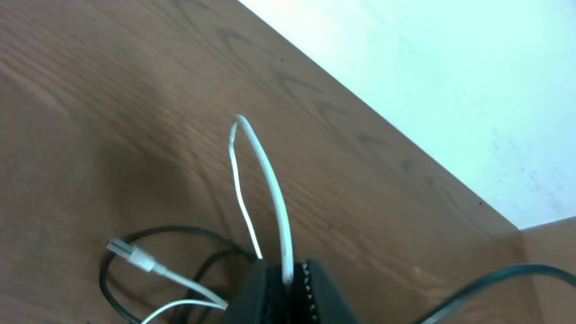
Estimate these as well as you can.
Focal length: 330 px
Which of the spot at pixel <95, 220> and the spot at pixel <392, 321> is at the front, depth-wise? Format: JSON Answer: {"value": "spot at pixel <95, 220>"}
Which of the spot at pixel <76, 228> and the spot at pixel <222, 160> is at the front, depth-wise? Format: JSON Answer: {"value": "spot at pixel <76, 228>"}
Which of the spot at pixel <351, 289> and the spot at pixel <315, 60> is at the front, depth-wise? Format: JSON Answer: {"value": "spot at pixel <351, 289>"}
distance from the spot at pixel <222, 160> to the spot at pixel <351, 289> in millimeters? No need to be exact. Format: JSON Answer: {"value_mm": 250}
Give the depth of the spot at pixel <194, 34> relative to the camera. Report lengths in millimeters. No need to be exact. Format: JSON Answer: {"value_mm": 454}
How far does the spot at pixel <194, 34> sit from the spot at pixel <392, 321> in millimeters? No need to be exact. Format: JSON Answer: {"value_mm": 501}
